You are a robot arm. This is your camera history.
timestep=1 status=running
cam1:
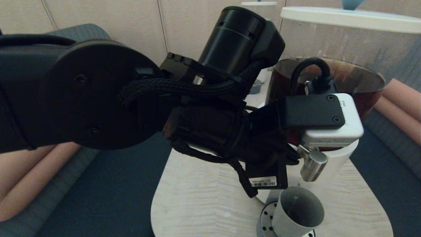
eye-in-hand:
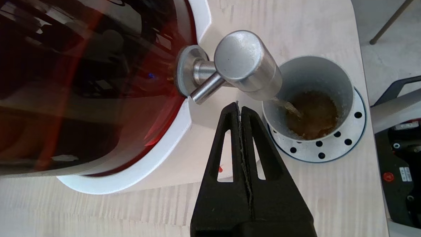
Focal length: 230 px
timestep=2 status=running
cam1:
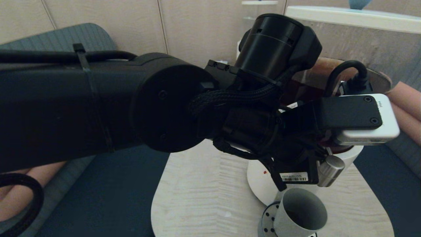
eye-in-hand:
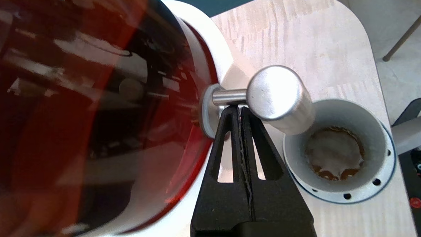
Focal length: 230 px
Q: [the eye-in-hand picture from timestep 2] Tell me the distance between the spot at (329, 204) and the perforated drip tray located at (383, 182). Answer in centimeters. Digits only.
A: 8.1
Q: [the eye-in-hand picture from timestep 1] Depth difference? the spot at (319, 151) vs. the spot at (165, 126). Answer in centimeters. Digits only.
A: 13.2
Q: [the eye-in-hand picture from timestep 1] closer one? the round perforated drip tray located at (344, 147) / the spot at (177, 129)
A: spot at (177, 129)
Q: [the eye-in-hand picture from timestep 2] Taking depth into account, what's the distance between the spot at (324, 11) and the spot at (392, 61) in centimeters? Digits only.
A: 76.5
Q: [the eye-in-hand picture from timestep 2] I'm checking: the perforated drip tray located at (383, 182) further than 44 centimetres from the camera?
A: No.
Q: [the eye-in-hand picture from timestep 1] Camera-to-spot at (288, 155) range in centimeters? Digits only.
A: 34.8
